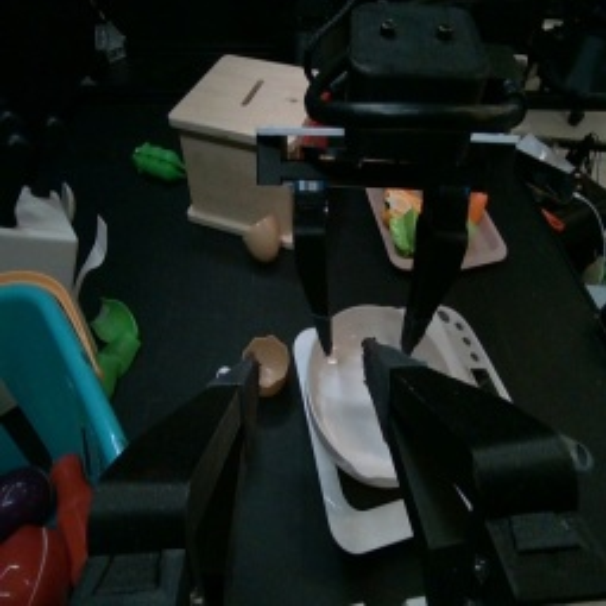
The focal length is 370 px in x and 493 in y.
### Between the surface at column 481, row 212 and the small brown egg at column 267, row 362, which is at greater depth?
the surface at column 481, row 212

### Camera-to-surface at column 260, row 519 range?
approximately 0.31 m

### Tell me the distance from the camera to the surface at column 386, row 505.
approximately 0.30 m

